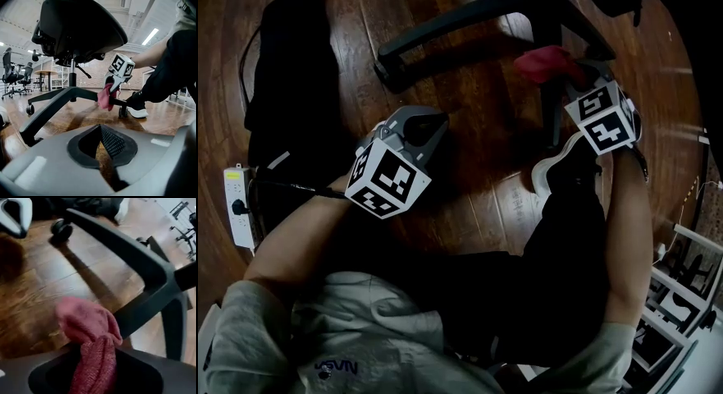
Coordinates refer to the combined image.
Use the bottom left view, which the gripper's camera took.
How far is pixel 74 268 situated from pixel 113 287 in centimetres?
13.5

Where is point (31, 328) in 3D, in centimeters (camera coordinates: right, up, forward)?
(-15.1, -7.3, 18.8)

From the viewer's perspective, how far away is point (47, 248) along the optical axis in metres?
0.262

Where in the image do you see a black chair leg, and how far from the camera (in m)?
[142, 266], 0.198 m

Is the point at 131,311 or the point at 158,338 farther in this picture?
the point at 158,338

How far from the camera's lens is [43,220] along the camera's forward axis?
285 mm

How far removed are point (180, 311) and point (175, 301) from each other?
0.090 ft

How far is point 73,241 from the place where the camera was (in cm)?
30.9

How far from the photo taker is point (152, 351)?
0.296 meters

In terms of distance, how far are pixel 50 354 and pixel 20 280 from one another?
0.751 feet

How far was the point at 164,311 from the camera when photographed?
196 mm

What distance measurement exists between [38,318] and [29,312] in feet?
0.082

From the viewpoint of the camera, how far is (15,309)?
0.603 feet

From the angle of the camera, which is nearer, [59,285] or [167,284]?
[167,284]

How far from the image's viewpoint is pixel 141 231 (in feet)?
1.944

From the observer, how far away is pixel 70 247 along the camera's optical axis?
0.295m

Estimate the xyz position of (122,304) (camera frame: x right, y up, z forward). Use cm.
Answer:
(7.7, -2.8, 30.5)

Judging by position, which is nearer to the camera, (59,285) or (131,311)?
(131,311)
